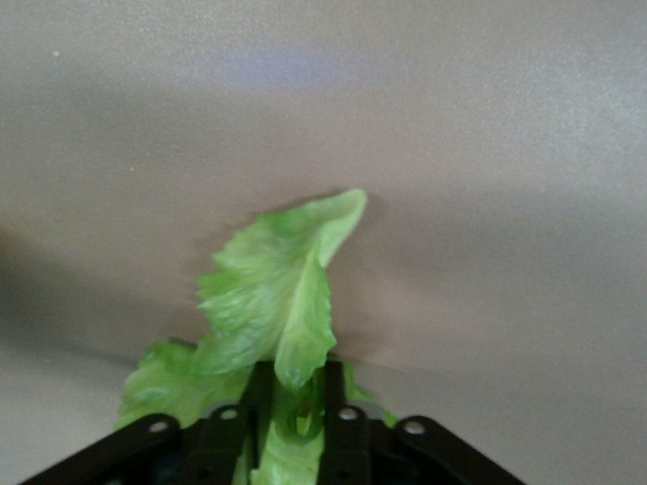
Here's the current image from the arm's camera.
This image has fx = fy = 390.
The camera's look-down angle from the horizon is 72 deg.
